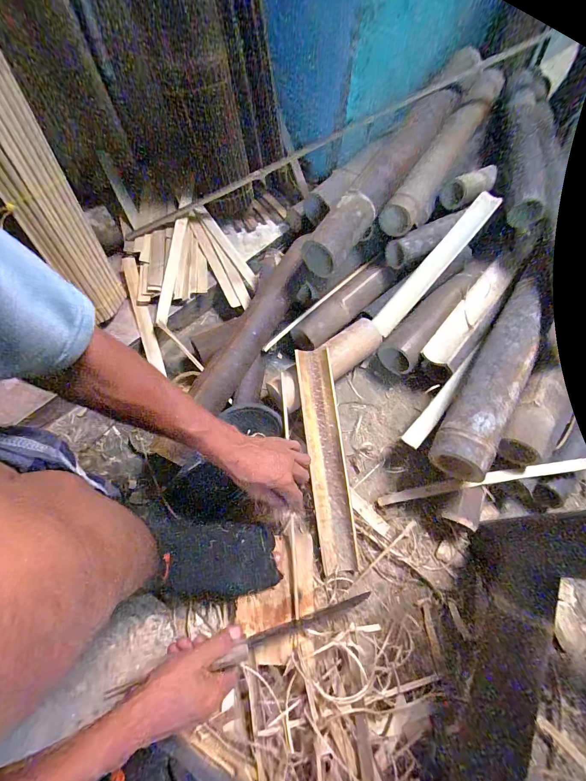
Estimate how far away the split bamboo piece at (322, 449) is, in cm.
56.2
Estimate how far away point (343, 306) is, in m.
0.648
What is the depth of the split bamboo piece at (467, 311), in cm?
65.4
